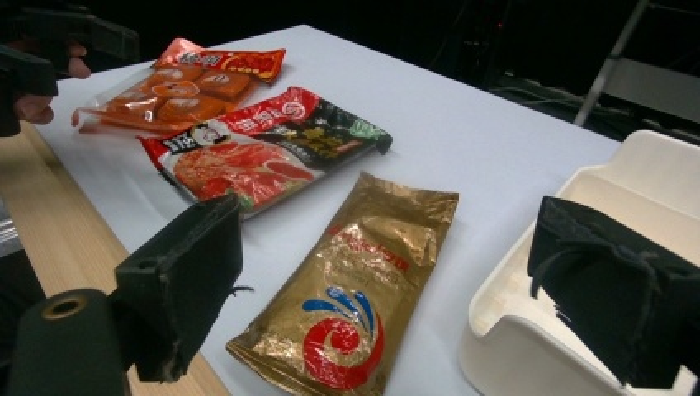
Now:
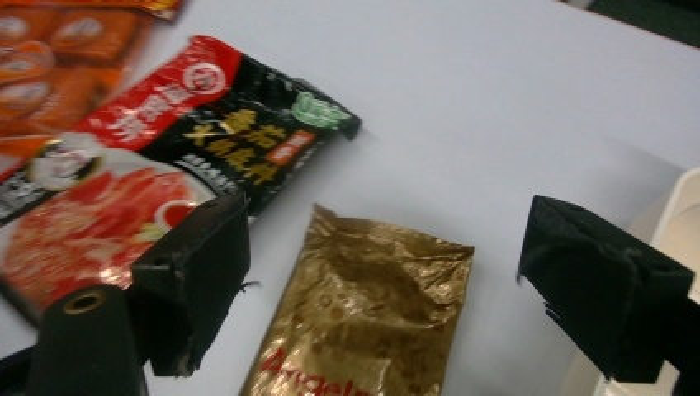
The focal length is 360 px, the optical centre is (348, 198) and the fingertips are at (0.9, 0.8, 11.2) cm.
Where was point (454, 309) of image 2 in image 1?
[444, 227]
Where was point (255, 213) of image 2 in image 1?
[324, 170]
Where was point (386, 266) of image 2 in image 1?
[403, 205]
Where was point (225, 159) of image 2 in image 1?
[307, 145]
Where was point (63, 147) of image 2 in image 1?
[209, 126]
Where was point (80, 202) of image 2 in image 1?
[216, 152]
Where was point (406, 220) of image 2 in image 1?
[418, 185]
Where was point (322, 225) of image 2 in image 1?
[365, 181]
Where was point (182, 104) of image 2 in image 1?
[280, 119]
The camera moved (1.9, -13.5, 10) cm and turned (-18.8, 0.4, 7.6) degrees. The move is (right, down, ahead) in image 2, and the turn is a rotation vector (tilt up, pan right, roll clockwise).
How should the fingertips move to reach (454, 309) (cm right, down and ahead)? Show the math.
In image 1: (444, 227)
Lens distortion: small
With the camera's turn undone = (444, 227) rotated by (18.8, -0.4, -7.6) degrees = (440, 94)
Parallax in y = 94 − 309 = -215 px
Pixels from centre = 94 − 198 = -104 px
Depth = (focal length × move down − pixels from centre × move ahead) ÷ parallax = (360 × (-13.5) − (-104) × 10) ÷ (-215) = (-4860 − (-1040)) ÷ (-215) = -3820 ÷ (-215) = 17.8 cm
Right of the camera = (x − centre x) × depth ÷ focal length = (454 − 348) × 17.8 ÷ 360 = 5.2 cm
Down from the camera = (y − centre y) × depth ÷ focal length = (309 − 198) × 17.8 ÷ 360 = 5.5 cm
From the fingertips = (right, down, depth) − fingertips = (5.2, 5.5, 17.8) − (0.9, 0.8, 11.2) = (4.3, 4.7, 6.6) cm
Is that point where the fingertips would close? no
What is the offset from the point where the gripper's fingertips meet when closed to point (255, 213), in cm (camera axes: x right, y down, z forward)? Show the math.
In image 1: (324, 170)
Lens distortion: small
With the camera's turn undone = (324, 170) rotated by (18.8, -0.4, -7.6) degrees = (307, 48)
Parallax in y = 48 − 213 = -165 px
Pixels from centre = 48 − 198 = -150 px
Depth = (focal length × move down − pixels from centre × move ahead) ÷ parallax = (360 × (-13.5) − (-150) × 10) ÷ (-165) = (-4860 − (-1500)) ÷ (-165) = -3360 ÷ (-165) = 20.4 cm
Right of the camera = (x − centre x) × depth ÷ focal length = (255 − 348) × 20.4 ÷ 360 = -5.3 cm
Down from the camera = (y − centre y) × depth ÷ focal length = (213 − 198) × 20.4 ÷ 360 = 0.8 cm
From the fingertips = (right, down, depth) − fingertips = (-5.3, 0.8, 20.4) − (0.9, 0.8, 11.2) = (-6.2, 0.0, 9.2) cm
Is that point where the fingertips would close? no
